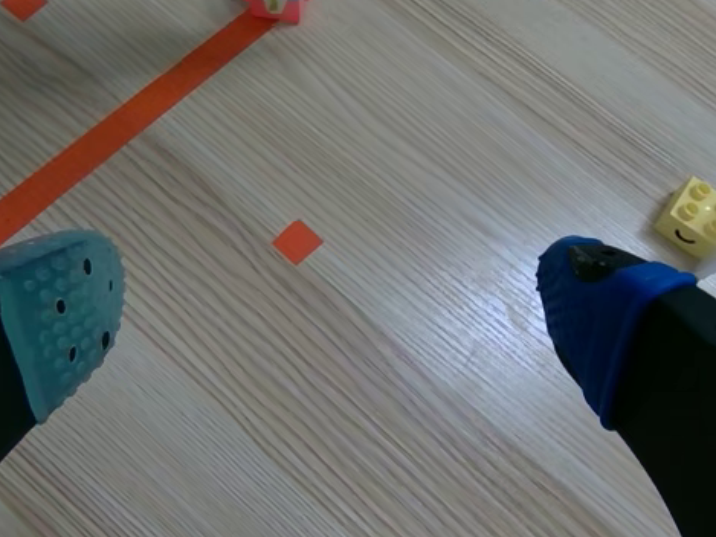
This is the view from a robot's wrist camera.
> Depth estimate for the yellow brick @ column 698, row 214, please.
About 331 millimeters from the camera.
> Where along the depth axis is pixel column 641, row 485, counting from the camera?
About 296 millimeters.
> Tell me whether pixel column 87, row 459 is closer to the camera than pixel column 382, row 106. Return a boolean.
true
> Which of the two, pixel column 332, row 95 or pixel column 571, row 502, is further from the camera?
Pixel column 332, row 95 is further.
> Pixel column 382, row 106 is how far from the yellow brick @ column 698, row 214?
Roughly 194 millimeters in a straight line.
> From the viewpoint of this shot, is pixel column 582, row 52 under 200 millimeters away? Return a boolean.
false
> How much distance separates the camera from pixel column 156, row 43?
Its depth is about 350 millimeters.
